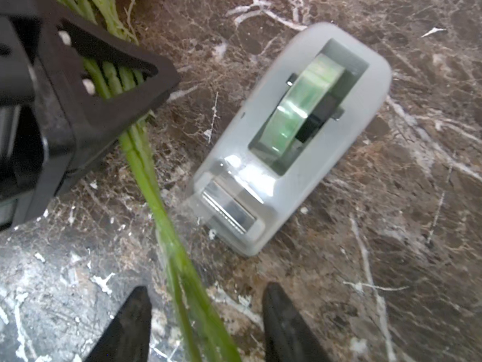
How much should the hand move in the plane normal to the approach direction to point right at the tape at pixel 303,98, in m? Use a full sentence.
To line the gripper up with the tape at pixel 303,98 in its own frame, it should move 0.042 metres right and 0.050 metres up.

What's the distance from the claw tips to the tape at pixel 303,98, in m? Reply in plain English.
Straight-line range from the fingertips to the tape at pixel 303,98: 0.085 metres.

